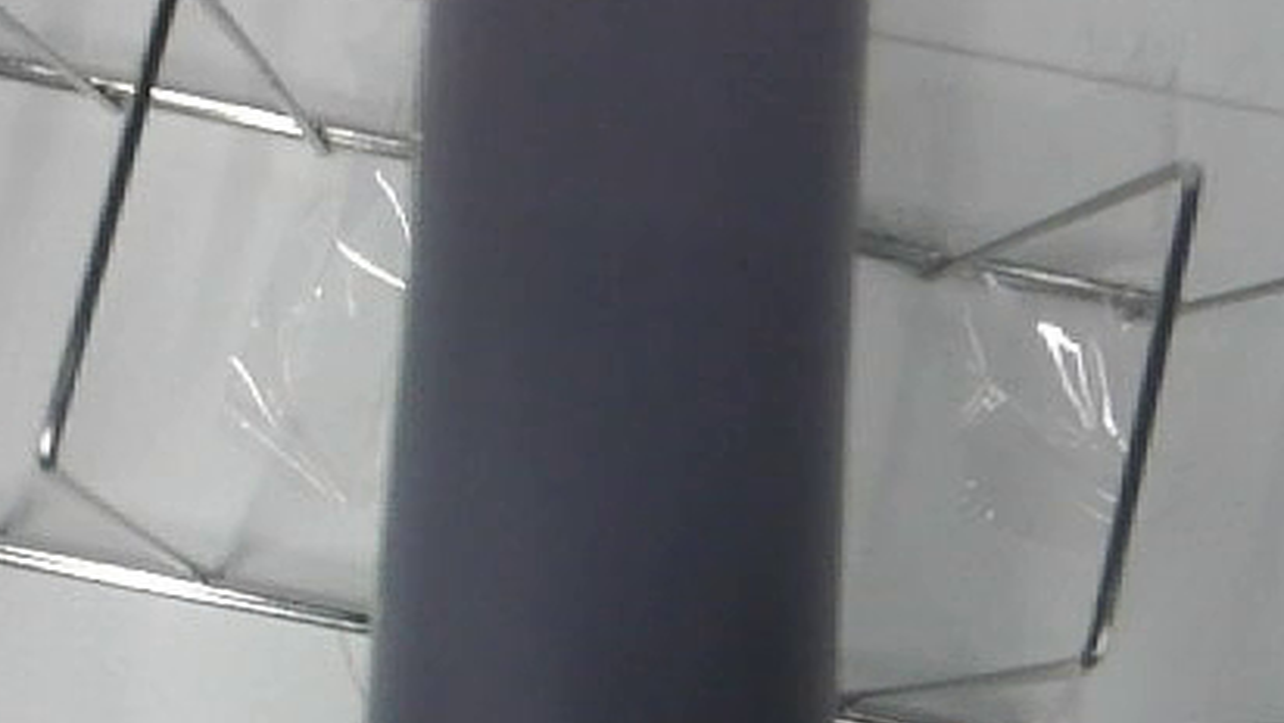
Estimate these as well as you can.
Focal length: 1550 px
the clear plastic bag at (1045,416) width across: 2.9 centimetres
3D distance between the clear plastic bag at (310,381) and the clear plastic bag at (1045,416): 12.6 centimetres
